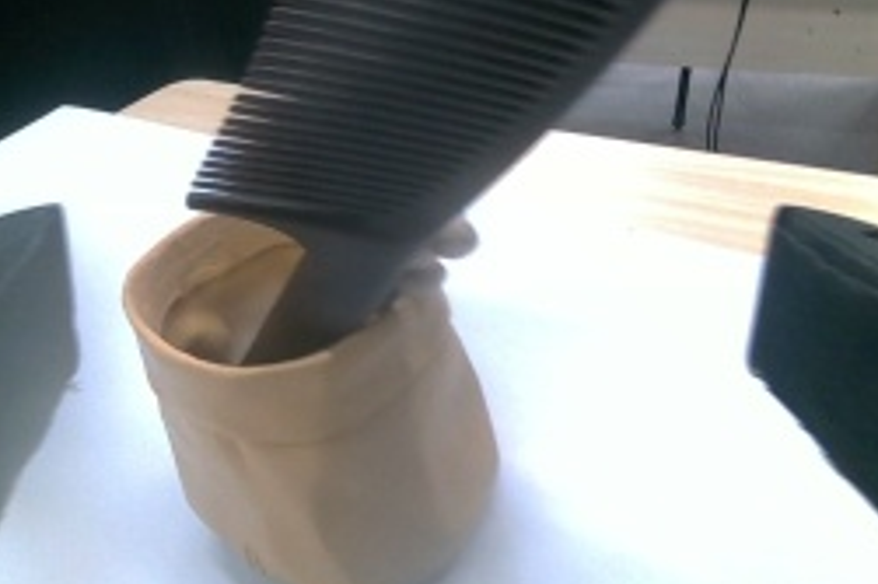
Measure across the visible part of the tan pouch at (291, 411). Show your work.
Real size ~ 7.2 cm
Opposite edges: (173, 450), (466, 355)
Size in pixels = sqrt((466 - 173)**2 + (450 - 355)**2) = 308 px
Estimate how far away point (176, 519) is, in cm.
21.5
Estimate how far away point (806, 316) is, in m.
0.084
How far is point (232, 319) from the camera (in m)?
0.207
